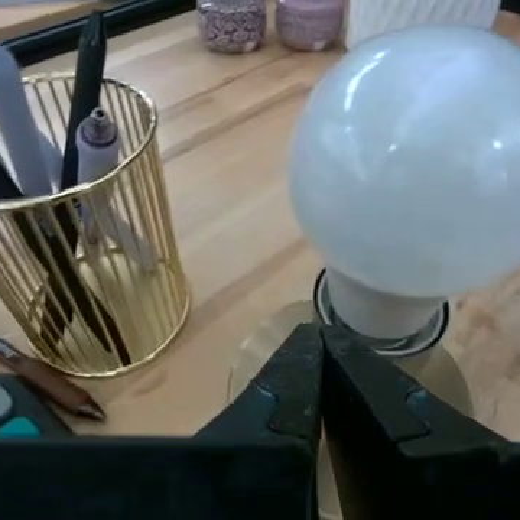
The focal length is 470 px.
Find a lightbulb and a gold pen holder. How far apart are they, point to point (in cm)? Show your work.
Lightbulb: pixel (432, 163), depth ≈ 9.1 cm
Gold pen holder: pixel (72, 250), depth ≈ 15.1 cm
Offset across the image ≈ 9.6 cm
Depth offset = 15.1 - 9.1 = 6.0 cm
Distance = sqrt(offset across the image^2 + depth offset^2) = sqrt(9.6^2 + 6.0^2) = 11.3 cm
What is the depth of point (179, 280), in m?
0.217
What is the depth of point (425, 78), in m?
0.094
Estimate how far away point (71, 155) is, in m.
0.180
